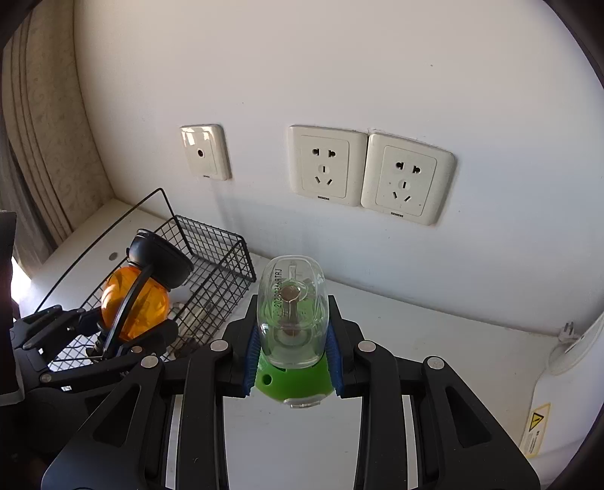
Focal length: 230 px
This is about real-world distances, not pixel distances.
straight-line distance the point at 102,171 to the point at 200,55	57.2 cm
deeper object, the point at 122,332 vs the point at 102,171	the point at 102,171
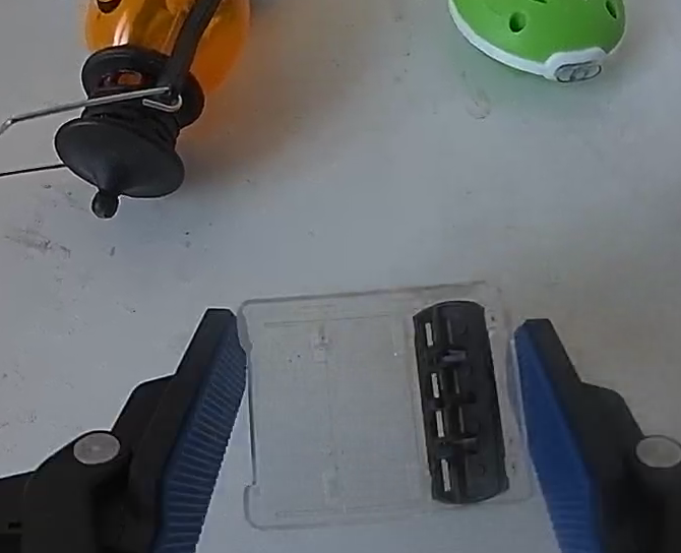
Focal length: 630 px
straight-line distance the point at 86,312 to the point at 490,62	15.7 cm
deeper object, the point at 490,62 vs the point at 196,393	the point at 490,62
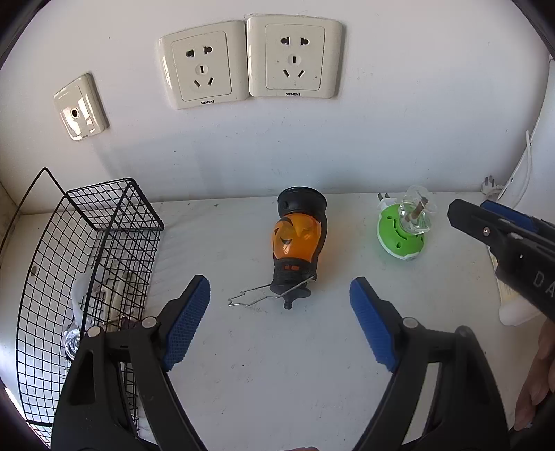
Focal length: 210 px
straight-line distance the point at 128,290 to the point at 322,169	29.0 cm
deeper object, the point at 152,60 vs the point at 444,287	the point at 444,287
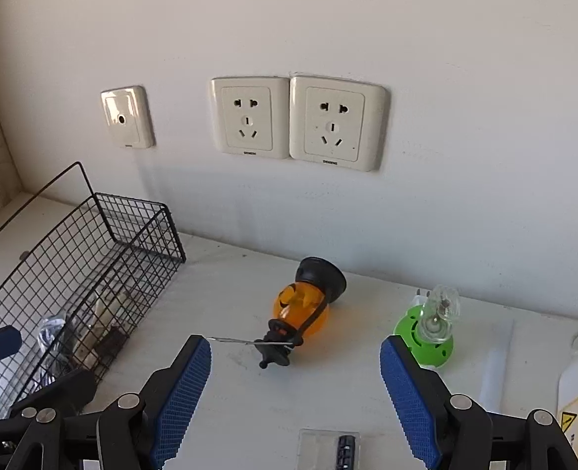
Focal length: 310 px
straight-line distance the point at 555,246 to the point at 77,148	68.3 cm
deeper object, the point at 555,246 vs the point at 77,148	the point at 77,148
